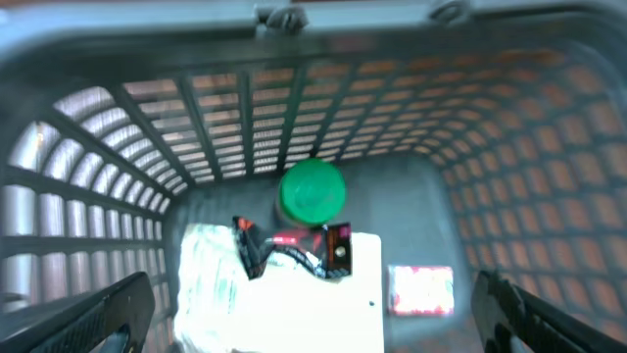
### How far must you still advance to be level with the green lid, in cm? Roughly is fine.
21

